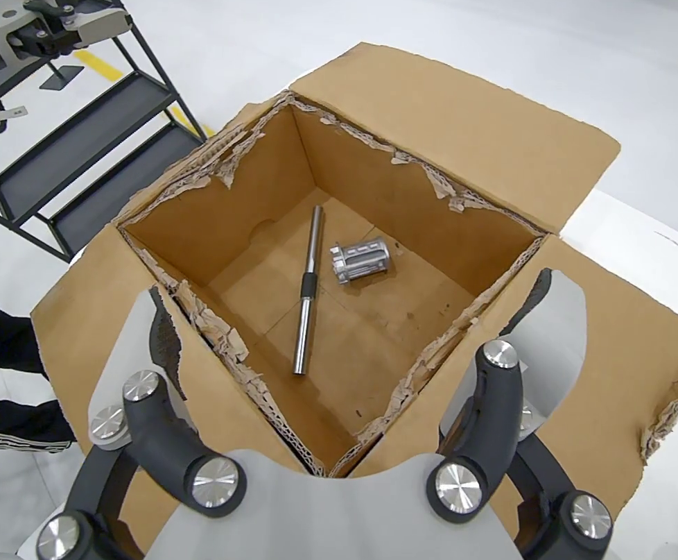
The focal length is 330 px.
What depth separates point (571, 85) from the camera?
1351 millimetres

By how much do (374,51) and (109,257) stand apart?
0.340 m

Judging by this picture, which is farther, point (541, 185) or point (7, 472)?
point (7, 472)

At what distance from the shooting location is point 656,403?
0.188 meters

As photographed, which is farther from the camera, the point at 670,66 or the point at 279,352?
the point at 670,66

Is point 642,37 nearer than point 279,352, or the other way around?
point 279,352

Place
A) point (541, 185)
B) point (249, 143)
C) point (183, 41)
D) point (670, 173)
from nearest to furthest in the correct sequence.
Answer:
point (541, 185) < point (249, 143) < point (670, 173) < point (183, 41)

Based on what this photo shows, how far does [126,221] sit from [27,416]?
931 mm

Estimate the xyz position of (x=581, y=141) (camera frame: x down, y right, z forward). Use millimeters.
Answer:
(-113, 199, 255)

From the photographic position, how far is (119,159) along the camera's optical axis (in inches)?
66.03

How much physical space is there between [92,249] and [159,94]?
1.309 metres

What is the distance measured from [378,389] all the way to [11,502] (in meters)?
1.553

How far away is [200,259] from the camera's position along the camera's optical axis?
1.343 ft

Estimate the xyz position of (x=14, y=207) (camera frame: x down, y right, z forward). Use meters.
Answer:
(-0.250, -1.145, 1.146)

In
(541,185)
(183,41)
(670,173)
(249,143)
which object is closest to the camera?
(541,185)

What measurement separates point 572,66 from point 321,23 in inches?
55.23

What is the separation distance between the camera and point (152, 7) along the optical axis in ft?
7.993

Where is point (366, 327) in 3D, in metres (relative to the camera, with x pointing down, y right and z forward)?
(0.057, 0.027, 0.385)

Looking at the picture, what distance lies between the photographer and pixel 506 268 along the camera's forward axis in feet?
0.973

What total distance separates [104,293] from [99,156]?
121.4 centimetres

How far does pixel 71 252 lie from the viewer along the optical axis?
1.354 metres

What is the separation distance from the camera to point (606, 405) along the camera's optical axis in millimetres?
195

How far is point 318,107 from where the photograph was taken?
336 millimetres
